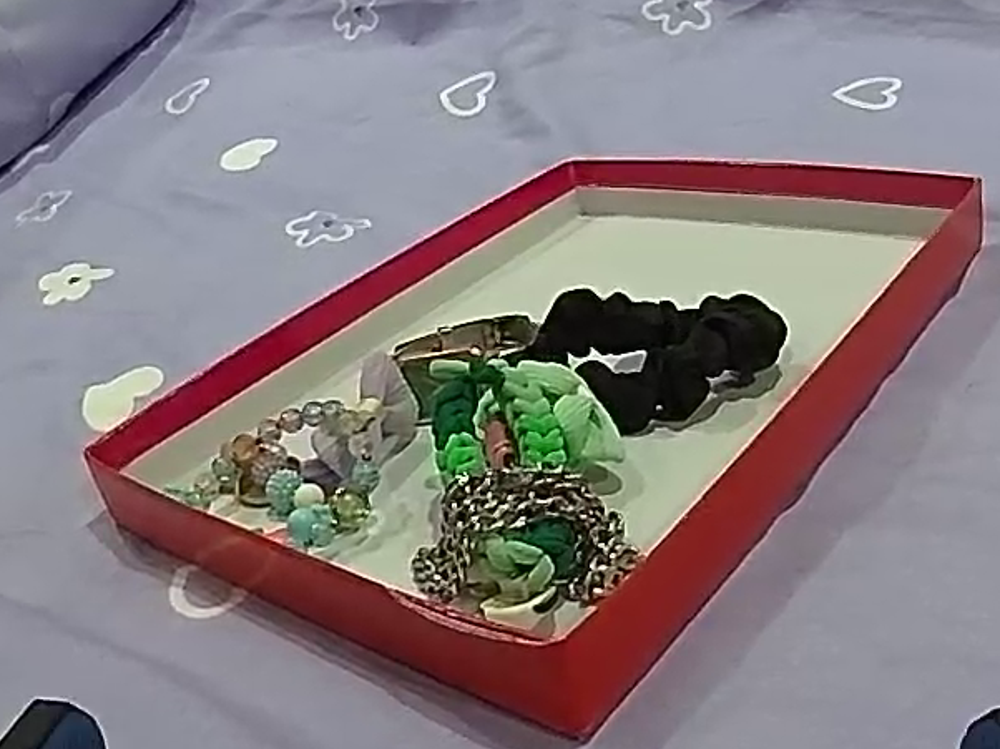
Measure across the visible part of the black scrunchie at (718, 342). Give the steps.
Real size ≈ 7.3 cm
Edge pixels: (543, 359), (767, 367)
Apparent size = √((767 − 543)² + (367 − 359)²) = 224 px
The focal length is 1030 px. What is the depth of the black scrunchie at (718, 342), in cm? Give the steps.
Depth = focal length × real size ÷ apparent size = 1030 × 7.3 ÷ 224 = 33.6 cm
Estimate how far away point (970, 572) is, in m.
0.24
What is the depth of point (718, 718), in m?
0.21
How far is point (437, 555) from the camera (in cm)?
27.3
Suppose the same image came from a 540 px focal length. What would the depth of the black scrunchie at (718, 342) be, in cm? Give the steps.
Depth = focal length × real size ÷ apparent size = 540 × 7.3 ÷ 224 = 17.6 cm
